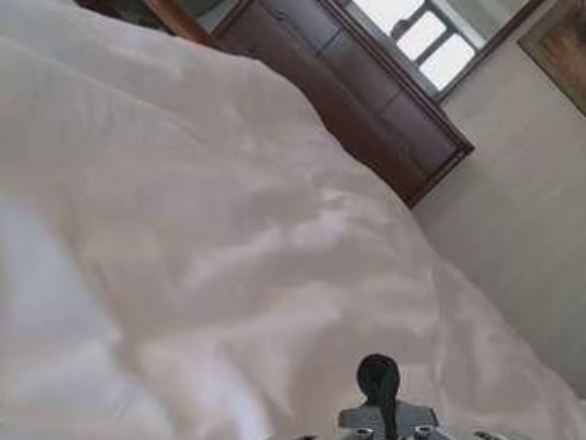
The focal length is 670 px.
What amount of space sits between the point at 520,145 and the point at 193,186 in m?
3.033

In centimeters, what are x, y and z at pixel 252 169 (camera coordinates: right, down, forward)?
(-3.8, -4.9, 67.0)

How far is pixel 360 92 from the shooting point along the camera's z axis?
2.864 m

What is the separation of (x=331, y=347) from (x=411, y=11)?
3.050 metres

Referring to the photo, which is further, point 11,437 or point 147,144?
point 147,144

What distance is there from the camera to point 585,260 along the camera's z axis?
10.797 feet

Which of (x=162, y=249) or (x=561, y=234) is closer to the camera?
(x=162, y=249)

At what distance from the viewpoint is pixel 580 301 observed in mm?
3323

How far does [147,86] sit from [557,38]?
302.9cm

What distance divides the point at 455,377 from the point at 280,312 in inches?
10.85

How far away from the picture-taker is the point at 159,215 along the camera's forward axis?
42.4 cm

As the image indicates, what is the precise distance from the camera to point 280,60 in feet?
9.510

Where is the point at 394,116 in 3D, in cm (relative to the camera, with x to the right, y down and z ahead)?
(43.2, -43.4, 285.6)

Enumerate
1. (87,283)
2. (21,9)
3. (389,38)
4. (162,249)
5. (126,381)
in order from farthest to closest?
(389,38) > (21,9) > (162,249) > (87,283) > (126,381)

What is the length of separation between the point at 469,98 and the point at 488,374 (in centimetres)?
265.4

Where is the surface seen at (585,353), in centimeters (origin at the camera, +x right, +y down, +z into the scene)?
(152.2, 69.5, 335.5)

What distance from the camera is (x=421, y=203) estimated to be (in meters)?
3.374

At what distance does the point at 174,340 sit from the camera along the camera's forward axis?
326mm

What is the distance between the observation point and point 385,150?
9.447 feet

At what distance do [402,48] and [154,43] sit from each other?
2754 mm

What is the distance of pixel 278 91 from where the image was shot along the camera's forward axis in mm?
1224

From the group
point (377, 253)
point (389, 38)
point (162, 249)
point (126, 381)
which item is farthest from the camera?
point (389, 38)

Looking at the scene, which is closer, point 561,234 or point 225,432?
point 225,432
